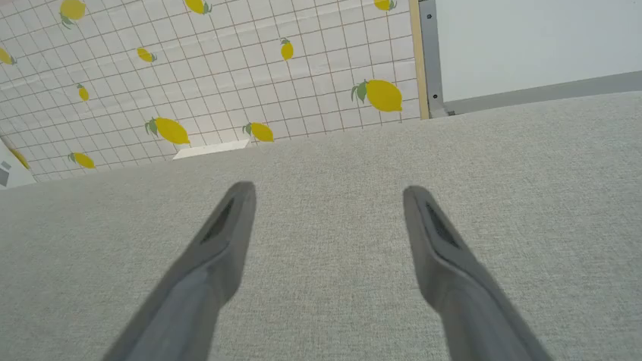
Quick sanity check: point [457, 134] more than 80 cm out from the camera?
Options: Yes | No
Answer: No
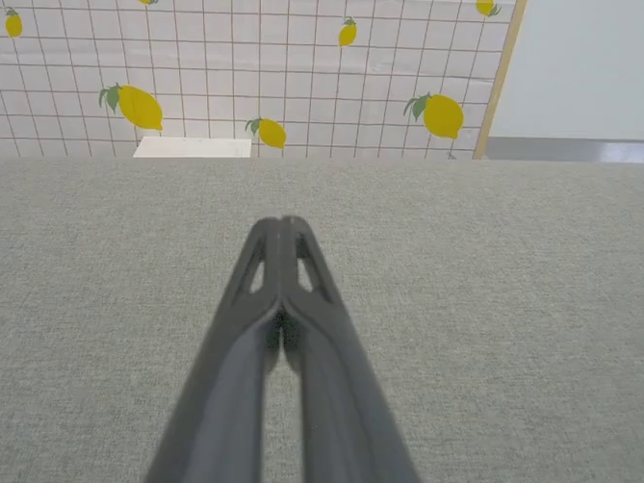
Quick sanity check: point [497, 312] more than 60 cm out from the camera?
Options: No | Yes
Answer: No
